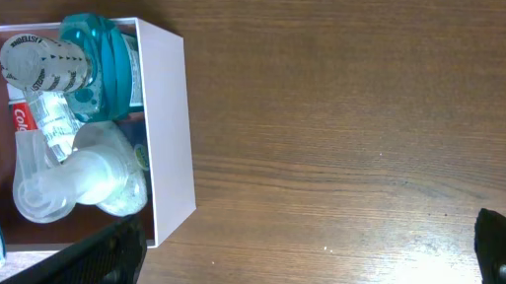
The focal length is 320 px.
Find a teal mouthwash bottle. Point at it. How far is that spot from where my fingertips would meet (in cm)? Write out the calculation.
Where the fingertips would meet: at (297, 232), depth ≈ 9.5 cm
Teal mouthwash bottle: at (82, 65), depth ≈ 20.0 cm
Ahead = object depth - fingertip depth = 20.0 - 9.5 = 10.5 cm
Right of the fingertips ≈ -13.6 cm
Down from the fingertips ≈ -6.6 cm
Straight-line distance = √(ahead² + right² + down²) = √(10.5² + (-13.6)² + (-6.6)²) = 18.4 cm
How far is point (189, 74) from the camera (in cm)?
34.8
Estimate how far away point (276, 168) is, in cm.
35.2
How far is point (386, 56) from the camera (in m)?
0.338
